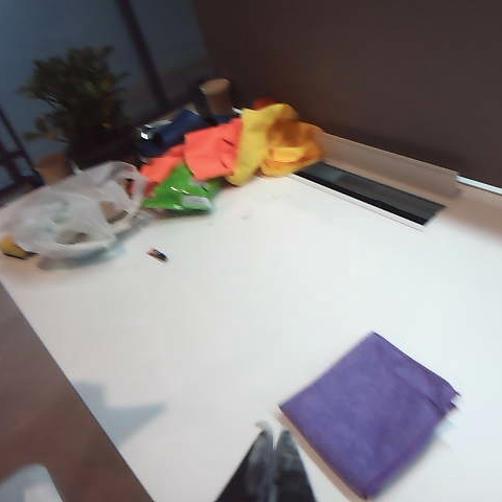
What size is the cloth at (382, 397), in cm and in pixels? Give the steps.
Real size ~ 16.3 cm
Opposite edges: (321, 456), (418, 363)
Size in the image = sqrt((418 - 321)**2 + (456 - 363)**2) = 134 px
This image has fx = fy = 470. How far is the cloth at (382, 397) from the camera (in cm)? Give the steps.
Depth = focal length * real size / size in the image = 470 * 16.3 / 134 = 57.2 cm
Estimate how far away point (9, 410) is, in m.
0.67
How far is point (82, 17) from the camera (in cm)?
300.3
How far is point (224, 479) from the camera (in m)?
0.54
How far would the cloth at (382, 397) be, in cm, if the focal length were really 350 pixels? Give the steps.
Depth = focal length * real size / size in the image = 350 * 16.3 / 134 = 42.6 cm
